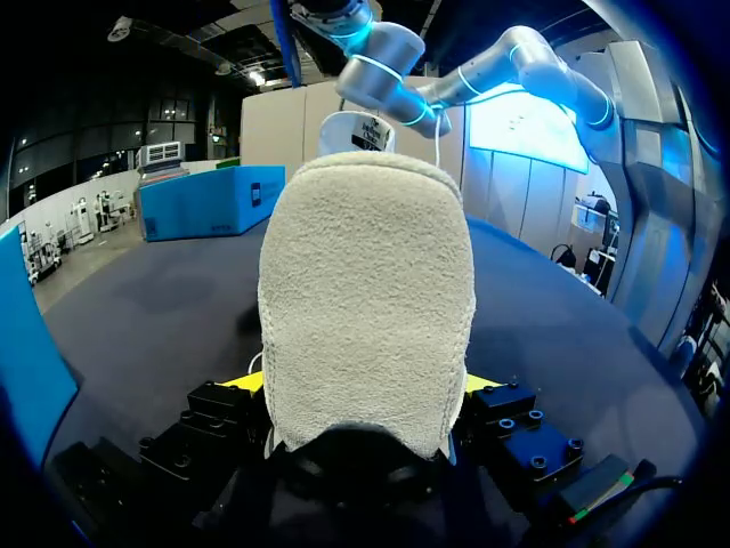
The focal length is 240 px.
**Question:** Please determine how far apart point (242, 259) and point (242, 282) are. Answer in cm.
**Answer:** approximately 7.9cm

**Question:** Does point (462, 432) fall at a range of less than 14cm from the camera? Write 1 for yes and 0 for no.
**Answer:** 1

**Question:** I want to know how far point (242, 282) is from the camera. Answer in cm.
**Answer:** approximately 26.0cm

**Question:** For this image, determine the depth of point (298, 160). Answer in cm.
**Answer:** approximately 228.2cm

